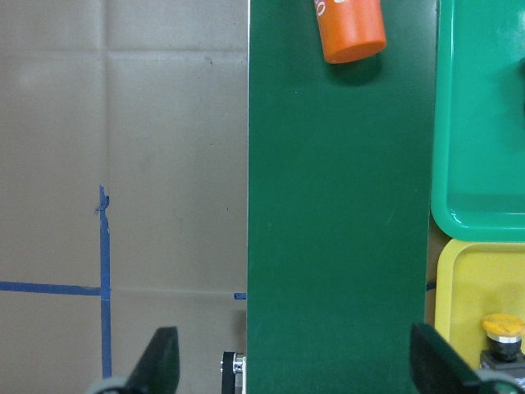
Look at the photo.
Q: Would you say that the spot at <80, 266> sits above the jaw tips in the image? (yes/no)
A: Yes.
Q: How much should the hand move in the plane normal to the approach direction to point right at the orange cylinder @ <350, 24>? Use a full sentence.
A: The gripper is lined up with the orange cylinder @ <350, 24> once it moves 1.9 inches to the right and 6.7 inches up.
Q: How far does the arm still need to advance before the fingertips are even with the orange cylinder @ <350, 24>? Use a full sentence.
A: The along-axis distance from the fingertips to the orange cylinder @ <350, 24> works out to 4.9 inches.
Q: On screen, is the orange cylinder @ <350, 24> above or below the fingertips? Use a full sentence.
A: In the photo, the orange cylinder @ <350, 24> is above the fingertips.
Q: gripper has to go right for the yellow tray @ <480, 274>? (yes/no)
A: Yes.
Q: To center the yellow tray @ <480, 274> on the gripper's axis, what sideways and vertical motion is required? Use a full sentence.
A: To center the yellow tray @ <480, 274> on the tool axis, the gripper moves 8.0 inches to the right and 1.5 inches down.
